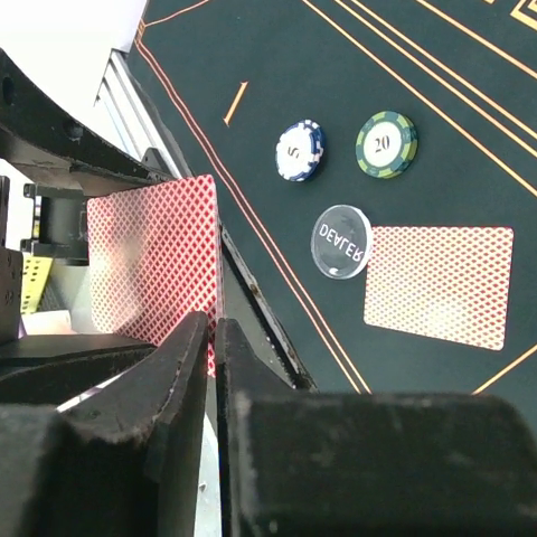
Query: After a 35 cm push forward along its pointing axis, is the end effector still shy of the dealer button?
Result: no
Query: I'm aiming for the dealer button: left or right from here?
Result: right
